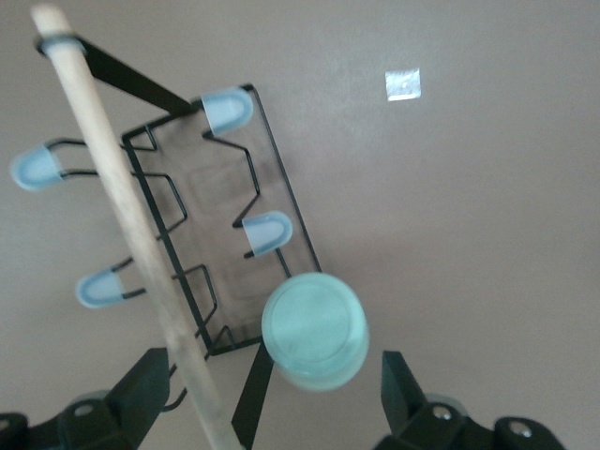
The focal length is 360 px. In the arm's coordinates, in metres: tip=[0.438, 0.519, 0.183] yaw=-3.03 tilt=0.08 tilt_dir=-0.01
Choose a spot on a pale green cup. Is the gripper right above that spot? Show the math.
Pale green cup: at (315, 330)
Where the gripper would land: (291, 312)
Gap right in the image ~ 0.014 m
Gap up in the image ~ -0.011 m
Image right, in the arm's axes = (cos(yaw), sin(yaw)) = (cos(-3.03), sin(-3.03)) = (-0.994, -0.111)
Image up, in the arm's axes = (-sin(yaw), cos(yaw)) = (0.111, -0.994)
Move = gap right * image right + gap up * image up = 0.014 * (-0.994, -0.111) + (-0.011) * (0.111, -0.994) = (-0.015, 0.009) m
New position = tip + move = (0.438, 0.519) + (-0.015, 0.009) = (0.423, 0.528) m
Length of the move = sqrt((-0.015)**2 + 0.009**2) = 0.017 m
Lined up (within 0.02 m)? 0.017 < 0.02, so yes
